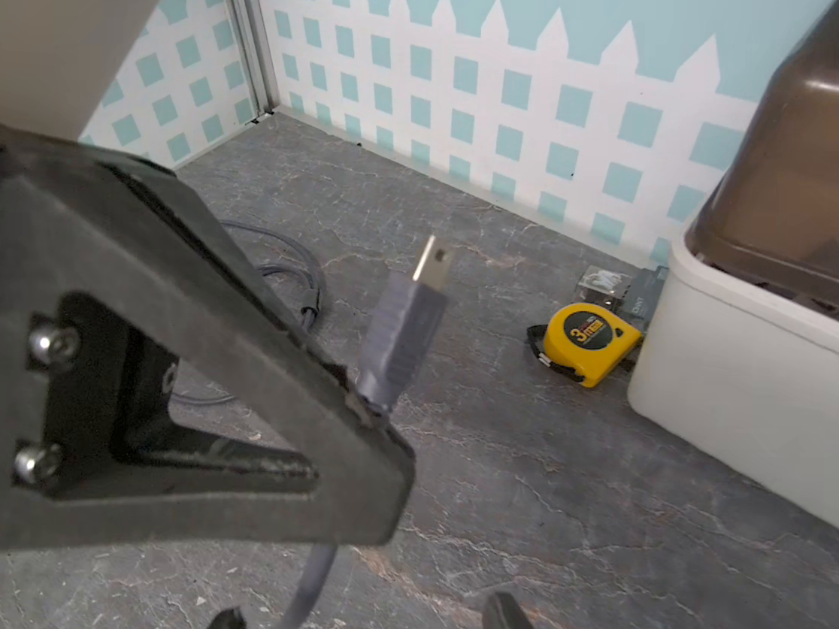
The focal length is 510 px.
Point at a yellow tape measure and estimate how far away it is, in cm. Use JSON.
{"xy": [585, 342], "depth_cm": 37.0}
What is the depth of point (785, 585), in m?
0.28
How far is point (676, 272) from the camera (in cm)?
26.2
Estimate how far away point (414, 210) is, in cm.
53.5
